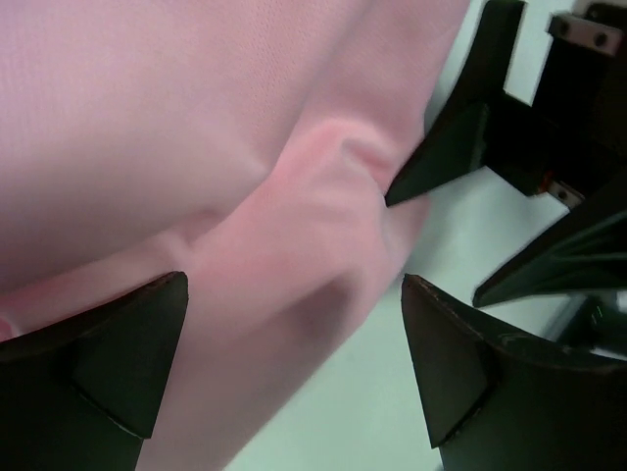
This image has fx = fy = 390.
What is the true 3D distance from point (391, 164) to point (197, 229)?
Answer:
Approximately 11.5 centimetres
Where along the depth axis is point (144, 254), counting from the camera?
Answer:
Approximately 14.7 centimetres
Camera-to-point (356, 352) range?
Answer:
Approximately 24.9 centimetres
What's the camera depth reading for point (398, 161)?
Answer:
Approximately 21.8 centimetres
